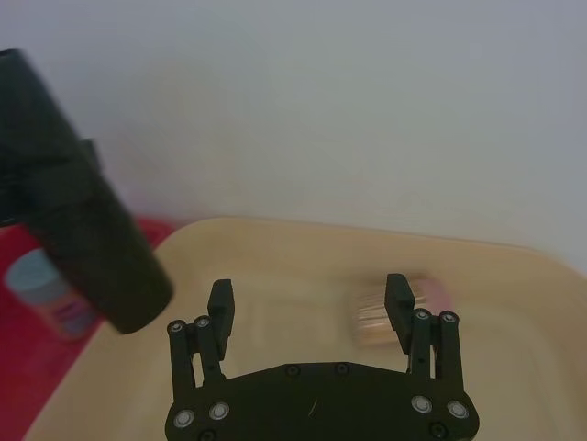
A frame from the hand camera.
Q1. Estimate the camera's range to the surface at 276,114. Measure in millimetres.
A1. 271

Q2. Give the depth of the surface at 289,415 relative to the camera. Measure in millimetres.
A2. 97

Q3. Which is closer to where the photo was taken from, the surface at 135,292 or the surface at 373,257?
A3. surface at 135,292

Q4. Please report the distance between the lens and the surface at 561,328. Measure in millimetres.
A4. 283

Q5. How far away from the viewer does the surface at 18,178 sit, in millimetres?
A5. 154

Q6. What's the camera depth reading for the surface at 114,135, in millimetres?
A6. 325

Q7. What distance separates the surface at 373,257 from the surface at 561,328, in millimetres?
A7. 156

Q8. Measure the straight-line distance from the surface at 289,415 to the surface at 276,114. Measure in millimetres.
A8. 220

